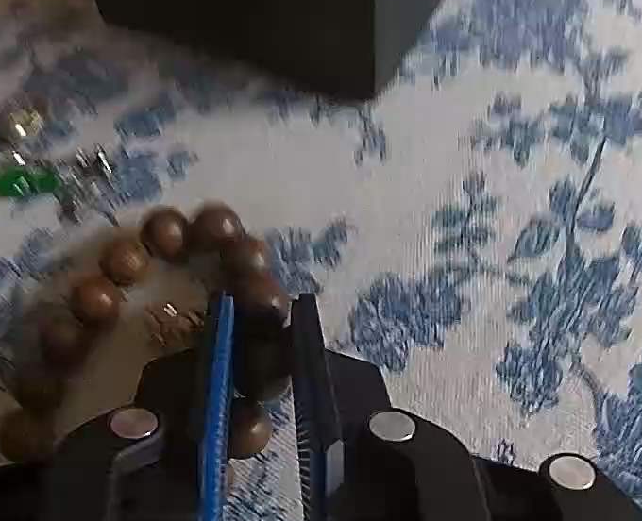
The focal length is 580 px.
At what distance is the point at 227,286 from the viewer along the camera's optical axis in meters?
0.148

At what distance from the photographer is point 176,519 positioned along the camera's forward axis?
0.072m

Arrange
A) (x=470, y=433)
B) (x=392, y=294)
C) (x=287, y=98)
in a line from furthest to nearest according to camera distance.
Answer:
(x=287, y=98) → (x=392, y=294) → (x=470, y=433)

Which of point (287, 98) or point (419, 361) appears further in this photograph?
point (287, 98)

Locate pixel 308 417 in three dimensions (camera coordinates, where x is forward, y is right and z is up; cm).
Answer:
(8.8, -0.2, -2.4)

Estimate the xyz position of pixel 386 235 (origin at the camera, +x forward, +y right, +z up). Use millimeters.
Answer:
(159, 18, 7)

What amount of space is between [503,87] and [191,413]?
15.3cm

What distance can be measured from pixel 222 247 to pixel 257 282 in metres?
0.019

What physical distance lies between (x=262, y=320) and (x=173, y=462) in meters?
0.047

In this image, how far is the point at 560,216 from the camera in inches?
6.24

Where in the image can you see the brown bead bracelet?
(114, 307)

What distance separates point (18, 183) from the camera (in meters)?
0.173

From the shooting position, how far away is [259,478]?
12.7cm

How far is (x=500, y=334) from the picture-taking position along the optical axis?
0.142 m

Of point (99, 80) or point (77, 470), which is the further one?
point (99, 80)

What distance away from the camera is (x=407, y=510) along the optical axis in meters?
0.073

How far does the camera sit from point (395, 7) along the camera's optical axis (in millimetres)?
162

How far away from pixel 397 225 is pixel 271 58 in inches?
2.88
